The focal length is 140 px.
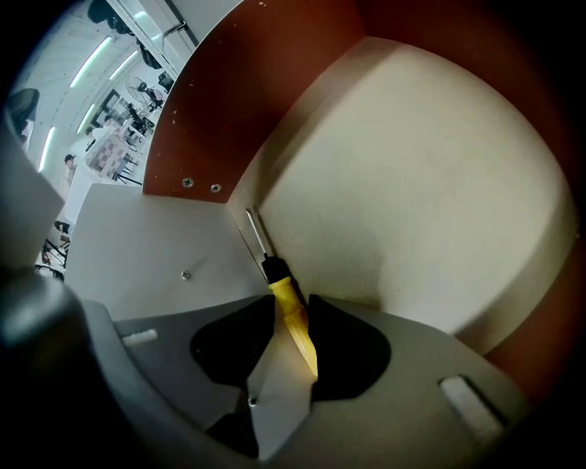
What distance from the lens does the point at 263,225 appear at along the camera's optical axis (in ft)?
0.460

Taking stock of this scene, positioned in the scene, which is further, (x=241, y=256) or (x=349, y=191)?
(x=241, y=256)

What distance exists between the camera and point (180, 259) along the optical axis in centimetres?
9.2

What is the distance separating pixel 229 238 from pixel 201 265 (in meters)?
0.047

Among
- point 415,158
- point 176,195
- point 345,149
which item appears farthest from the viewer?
point 176,195

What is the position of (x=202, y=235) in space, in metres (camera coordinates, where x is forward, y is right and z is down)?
(0.123, -0.091, 0.006)

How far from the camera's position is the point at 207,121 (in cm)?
9.0

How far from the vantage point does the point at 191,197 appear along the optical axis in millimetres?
139

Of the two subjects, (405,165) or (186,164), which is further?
(186,164)

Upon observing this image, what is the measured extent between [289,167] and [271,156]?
1.20 inches

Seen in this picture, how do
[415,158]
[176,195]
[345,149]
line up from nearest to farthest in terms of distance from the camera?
1. [415,158]
2. [345,149]
3. [176,195]

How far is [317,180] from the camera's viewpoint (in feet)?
0.344

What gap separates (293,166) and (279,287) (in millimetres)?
106

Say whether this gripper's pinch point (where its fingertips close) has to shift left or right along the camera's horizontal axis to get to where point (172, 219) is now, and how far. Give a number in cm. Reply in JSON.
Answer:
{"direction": "left", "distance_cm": 11.0}

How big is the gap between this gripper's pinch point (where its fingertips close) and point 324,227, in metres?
0.062

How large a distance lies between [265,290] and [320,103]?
0.615 feet

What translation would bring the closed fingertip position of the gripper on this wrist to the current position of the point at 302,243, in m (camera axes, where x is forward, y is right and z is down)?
(0.007, 0.014, -0.042)

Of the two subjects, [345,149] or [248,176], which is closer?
[345,149]

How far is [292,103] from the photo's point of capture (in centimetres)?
11.5

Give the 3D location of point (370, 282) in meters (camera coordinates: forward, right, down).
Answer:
(0.084, 0.052, 0.036)

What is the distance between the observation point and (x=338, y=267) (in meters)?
0.097

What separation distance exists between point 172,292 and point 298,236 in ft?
0.347

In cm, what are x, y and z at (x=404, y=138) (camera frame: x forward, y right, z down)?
(6.7, 7.3, -6.0)

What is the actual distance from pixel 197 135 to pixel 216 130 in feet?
0.059

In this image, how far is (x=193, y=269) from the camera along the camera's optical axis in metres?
0.095

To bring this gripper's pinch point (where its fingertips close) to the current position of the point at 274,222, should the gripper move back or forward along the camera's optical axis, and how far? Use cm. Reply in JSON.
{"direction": "forward", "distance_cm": 2.5}

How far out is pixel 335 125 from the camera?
93mm
